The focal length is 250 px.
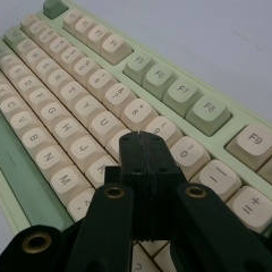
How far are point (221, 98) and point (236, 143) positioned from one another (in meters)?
0.033

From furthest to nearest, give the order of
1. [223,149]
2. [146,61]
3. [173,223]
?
[146,61]
[223,149]
[173,223]

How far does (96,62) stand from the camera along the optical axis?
0.587ft

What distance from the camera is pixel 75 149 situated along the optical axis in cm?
13.9

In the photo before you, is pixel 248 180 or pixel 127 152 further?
pixel 248 180

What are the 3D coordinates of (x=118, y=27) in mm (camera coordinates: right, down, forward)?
(-18, -111, 251)

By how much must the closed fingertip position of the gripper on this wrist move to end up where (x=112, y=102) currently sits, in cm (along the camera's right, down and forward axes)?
(-1.5, -2.7, 3.9)

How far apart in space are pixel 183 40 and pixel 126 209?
0.202 m

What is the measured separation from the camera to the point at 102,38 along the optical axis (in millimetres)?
182

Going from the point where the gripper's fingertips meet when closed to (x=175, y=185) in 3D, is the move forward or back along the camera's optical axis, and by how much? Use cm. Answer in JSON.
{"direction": "back", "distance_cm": 3.6}

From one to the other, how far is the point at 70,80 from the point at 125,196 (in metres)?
0.124

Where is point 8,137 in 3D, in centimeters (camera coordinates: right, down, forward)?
(-8.1, 0.1, 15.1)

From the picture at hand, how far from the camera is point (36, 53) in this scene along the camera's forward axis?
0.629 ft

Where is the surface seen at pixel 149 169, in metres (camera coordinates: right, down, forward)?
(0.004, 0.011, 0.078)

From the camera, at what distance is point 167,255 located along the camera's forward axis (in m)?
0.106

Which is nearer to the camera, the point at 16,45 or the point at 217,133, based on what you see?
the point at 217,133

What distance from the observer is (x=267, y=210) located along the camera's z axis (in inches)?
4.22

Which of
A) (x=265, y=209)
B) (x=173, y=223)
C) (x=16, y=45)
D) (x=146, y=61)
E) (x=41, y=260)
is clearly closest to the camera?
(x=41, y=260)

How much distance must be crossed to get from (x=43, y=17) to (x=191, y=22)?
0.466ft

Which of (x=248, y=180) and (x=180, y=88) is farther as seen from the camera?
(x=180, y=88)

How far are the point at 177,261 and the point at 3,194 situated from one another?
0.108 meters

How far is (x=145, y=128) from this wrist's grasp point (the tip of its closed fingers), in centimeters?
3.0

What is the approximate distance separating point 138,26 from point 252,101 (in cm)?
13.4

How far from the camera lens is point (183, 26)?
240 mm

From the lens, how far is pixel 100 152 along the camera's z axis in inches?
5.41

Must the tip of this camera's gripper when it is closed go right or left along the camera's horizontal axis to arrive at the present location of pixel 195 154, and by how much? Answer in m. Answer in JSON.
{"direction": "right", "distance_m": 0.029}

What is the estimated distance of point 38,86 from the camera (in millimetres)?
172
